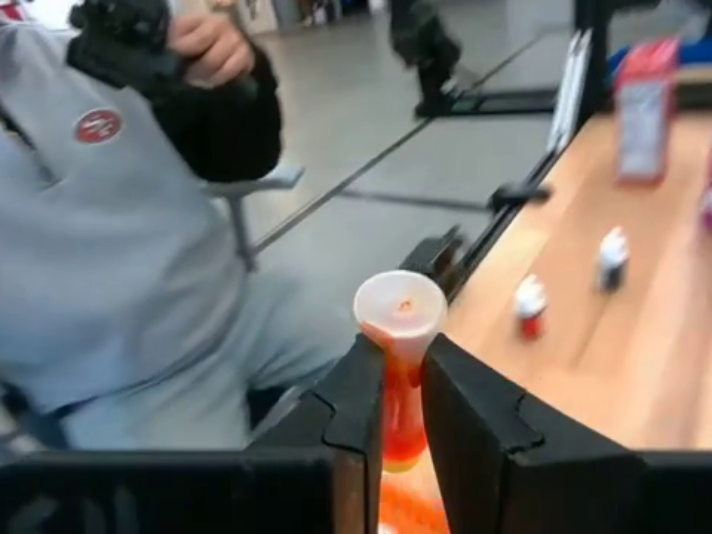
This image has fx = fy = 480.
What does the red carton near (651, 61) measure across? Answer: roughly 4.8 cm
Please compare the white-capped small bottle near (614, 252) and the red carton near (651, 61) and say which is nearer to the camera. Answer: the white-capped small bottle
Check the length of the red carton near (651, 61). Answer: roughly 13.2 cm
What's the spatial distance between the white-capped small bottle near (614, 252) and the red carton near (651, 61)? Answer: roughly 20.1 cm
